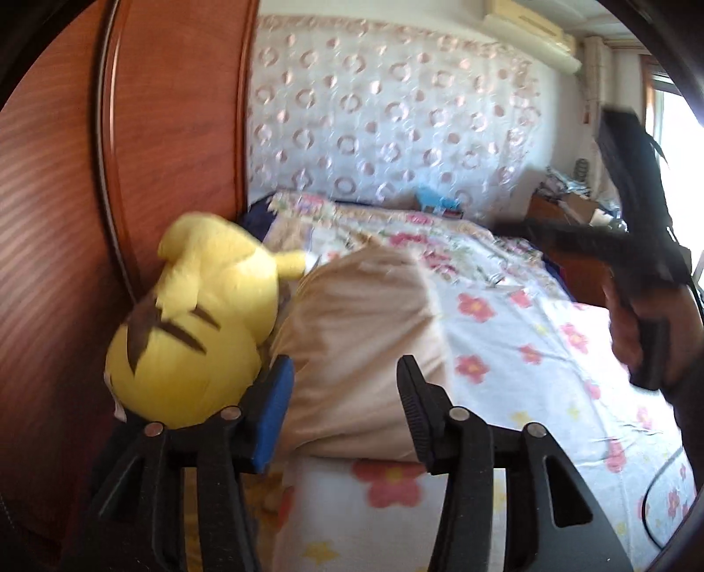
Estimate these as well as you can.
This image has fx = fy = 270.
Prompt: What's the distance from my viewpoint to the point at (x=525, y=481)? Answer in centimeters.
Response: approx. 4.8 centimeters

Prompt: Say the depth of the point at (x=132, y=221). Answer in centimeters.
Response: approx. 46.7 centimeters

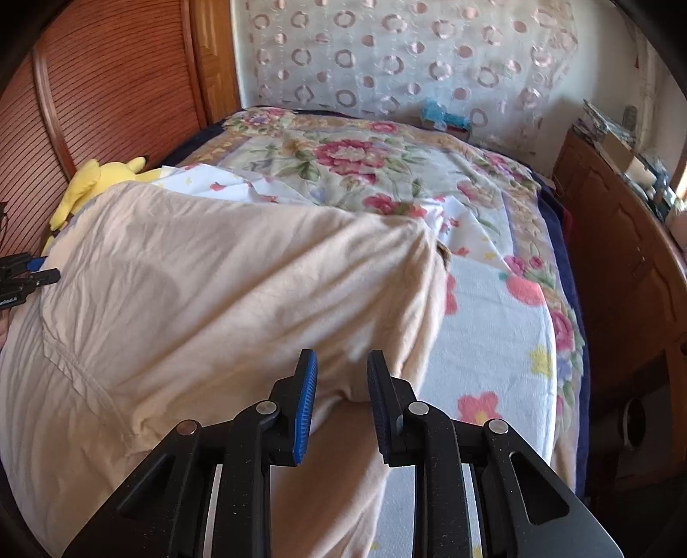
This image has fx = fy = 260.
Prompt: What's the distance from my viewpoint to the point at (x=548, y=355)? Answer in centimeters.
Response: approx. 22.0 centimeters

Prompt: Say the depth of the point at (x=552, y=190). Answer in centimeters.
Response: approx. 125.3 centimeters

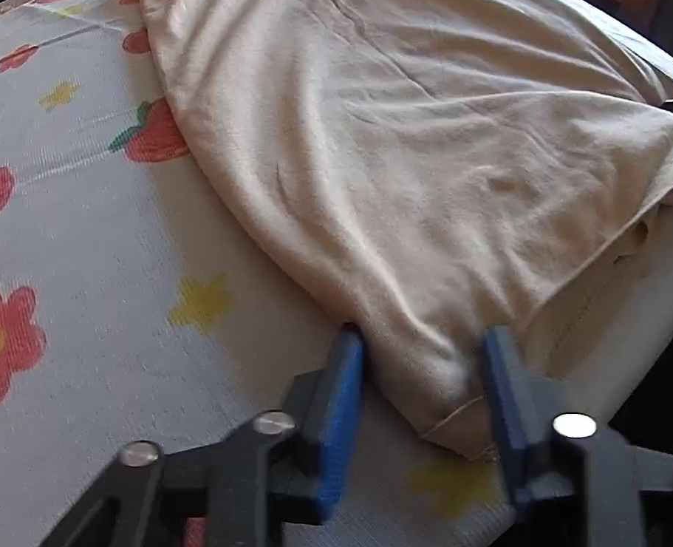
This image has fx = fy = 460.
Prompt: What's the distance from my viewpoint to the point at (x=244, y=38)? Answer in centimeters.
Response: approx. 21.0 centimeters

Prompt: Say the depth of the point at (x=239, y=304). Answer in centimeters.
Response: approx. 13.9 centimeters

